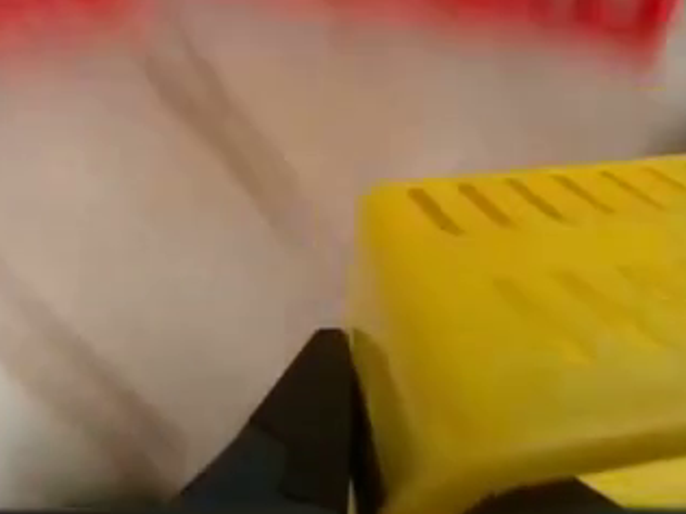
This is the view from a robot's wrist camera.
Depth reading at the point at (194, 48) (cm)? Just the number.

22.4

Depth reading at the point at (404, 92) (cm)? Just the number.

25.4

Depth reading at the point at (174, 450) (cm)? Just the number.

27.3

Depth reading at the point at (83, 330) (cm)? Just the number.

24.4

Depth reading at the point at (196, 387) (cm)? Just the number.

26.6

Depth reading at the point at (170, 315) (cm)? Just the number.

25.3

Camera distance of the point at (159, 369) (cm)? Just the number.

25.9

